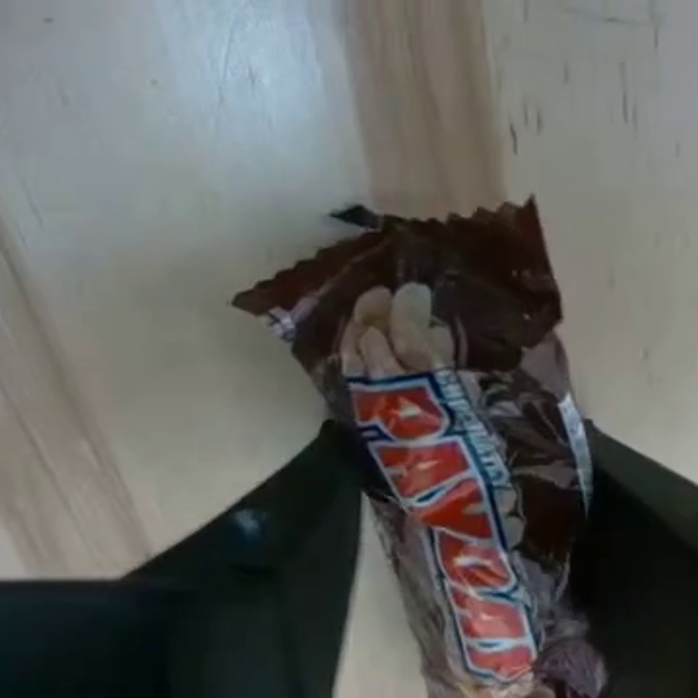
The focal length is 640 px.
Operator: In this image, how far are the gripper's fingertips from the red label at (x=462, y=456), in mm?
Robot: 27 mm
